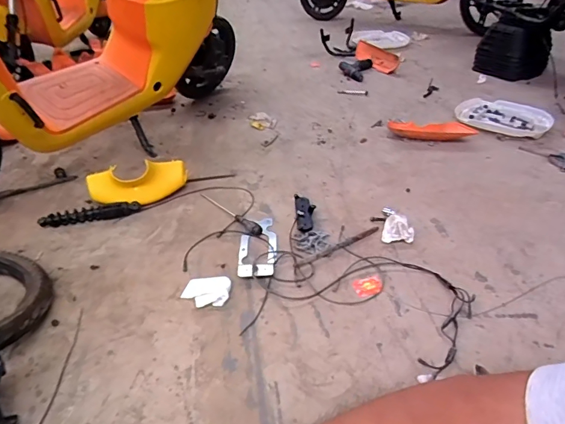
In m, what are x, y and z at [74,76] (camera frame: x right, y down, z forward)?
(-0.698, -0.456, 1.431)

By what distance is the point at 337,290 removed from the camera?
1.00 m

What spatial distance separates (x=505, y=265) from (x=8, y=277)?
128.4cm

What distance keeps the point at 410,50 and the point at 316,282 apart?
2002 millimetres

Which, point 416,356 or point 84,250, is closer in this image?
point 416,356

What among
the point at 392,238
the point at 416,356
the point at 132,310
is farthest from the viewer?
the point at 392,238

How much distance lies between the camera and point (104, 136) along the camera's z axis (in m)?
1.68

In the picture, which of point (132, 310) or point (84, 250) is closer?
point (132, 310)

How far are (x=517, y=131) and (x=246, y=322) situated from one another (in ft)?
4.37

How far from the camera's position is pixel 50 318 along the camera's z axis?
38.91 inches

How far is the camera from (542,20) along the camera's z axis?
1.95m

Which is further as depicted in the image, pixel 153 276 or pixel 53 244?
pixel 53 244

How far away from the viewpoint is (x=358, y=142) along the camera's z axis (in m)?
1.58

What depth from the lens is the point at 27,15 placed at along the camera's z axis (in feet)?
6.38

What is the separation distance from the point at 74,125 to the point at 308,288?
34.76 inches

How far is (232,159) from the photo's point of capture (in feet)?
5.00

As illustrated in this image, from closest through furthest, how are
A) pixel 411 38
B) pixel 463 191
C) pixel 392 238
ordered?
pixel 392 238 < pixel 463 191 < pixel 411 38

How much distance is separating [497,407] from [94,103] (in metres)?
1.48

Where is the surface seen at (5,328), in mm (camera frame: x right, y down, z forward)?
(-570, 240, 882)

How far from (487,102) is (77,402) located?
74.06 inches

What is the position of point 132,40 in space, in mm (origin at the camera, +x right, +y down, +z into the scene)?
(-504, -576, 1417)

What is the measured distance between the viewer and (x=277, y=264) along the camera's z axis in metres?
1.07

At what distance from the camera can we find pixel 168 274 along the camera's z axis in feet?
3.55
